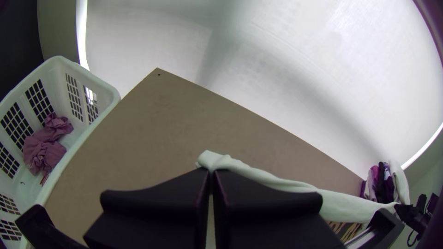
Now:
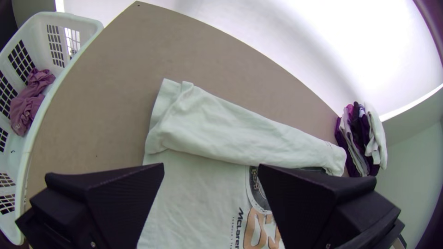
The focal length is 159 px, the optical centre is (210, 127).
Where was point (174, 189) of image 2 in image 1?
out of view
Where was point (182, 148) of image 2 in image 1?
out of view
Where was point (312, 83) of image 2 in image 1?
[338, 152]
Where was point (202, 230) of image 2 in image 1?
out of view
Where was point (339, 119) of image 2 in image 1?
[363, 183]
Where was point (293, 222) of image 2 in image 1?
on the gripper
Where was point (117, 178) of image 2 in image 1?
on the gripper
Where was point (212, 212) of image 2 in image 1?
out of view
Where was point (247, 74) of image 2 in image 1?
[274, 162]
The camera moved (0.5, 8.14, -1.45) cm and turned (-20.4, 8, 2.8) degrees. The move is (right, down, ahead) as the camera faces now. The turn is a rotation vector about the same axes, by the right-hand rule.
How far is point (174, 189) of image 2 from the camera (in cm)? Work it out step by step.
Same point in image 1: out of view, so can't triangulate
Estimated depth ≈ 22.1 cm
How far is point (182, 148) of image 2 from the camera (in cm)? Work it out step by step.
Same point in image 1: out of view, so can't triangulate
Estimated depth ≈ 22.4 cm
